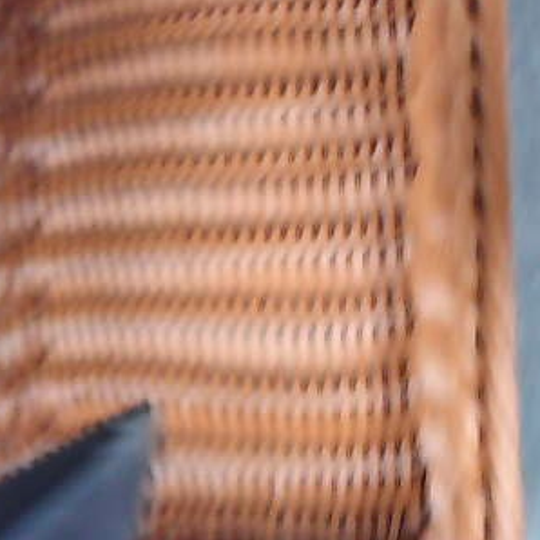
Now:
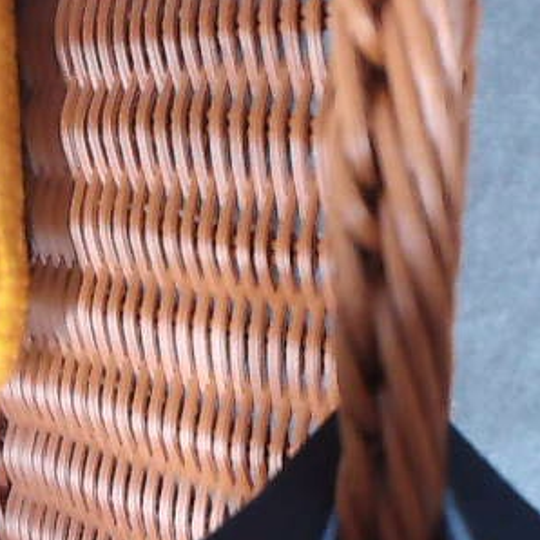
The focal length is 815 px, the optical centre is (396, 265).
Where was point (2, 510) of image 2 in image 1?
out of view
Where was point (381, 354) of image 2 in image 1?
moved
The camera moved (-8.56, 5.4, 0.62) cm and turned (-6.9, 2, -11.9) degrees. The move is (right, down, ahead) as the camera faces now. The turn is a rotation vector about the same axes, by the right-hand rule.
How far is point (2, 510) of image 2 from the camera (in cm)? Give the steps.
Match in image 1: out of view, so can't triangulate
Estimated depth: about 23.8 cm
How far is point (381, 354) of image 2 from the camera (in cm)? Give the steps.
Match in image 1: it moved, so can't triangulate
Estimated depth: about 9.3 cm
